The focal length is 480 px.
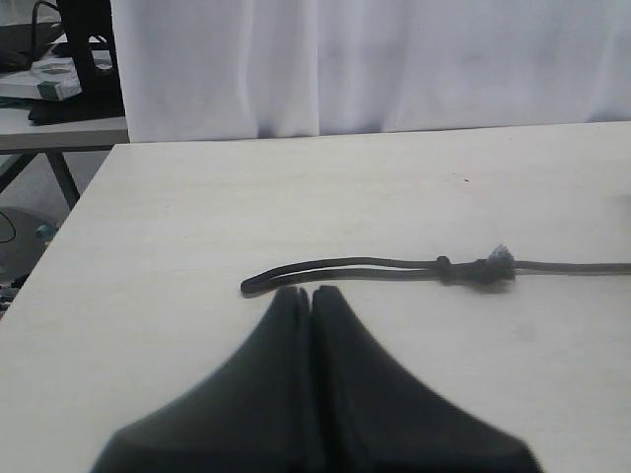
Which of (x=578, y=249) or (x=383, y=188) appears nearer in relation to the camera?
(x=578, y=249)

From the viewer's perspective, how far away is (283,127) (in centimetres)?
68.3

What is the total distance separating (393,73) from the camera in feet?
2.137

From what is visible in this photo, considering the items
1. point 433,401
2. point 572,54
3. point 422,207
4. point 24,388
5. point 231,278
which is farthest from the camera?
point 572,54

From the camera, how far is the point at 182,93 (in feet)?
2.102

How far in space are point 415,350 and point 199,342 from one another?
0.159 meters

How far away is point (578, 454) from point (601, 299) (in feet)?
0.504

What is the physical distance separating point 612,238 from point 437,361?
9.62 inches

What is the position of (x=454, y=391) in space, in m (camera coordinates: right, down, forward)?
(0.092, 0.116, 0.321)

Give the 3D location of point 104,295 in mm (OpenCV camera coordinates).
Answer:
(-176, 67, 410)

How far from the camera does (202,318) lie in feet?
1.257

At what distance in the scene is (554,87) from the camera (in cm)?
68.3

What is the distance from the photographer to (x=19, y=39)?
3.715 ft

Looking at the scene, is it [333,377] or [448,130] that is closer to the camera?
[333,377]

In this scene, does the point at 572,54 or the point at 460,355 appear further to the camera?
the point at 572,54

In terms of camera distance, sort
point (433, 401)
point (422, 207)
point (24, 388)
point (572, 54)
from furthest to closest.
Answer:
1. point (572, 54)
2. point (422, 207)
3. point (24, 388)
4. point (433, 401)

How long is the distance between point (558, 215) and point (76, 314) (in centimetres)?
46.1

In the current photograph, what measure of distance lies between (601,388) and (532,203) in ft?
0.791

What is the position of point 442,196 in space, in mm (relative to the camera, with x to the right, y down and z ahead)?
(143, -20, 538)

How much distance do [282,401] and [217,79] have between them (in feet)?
2.017

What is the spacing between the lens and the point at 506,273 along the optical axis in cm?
42.2

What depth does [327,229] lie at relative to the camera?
0.486m

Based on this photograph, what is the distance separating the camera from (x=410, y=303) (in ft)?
1.291
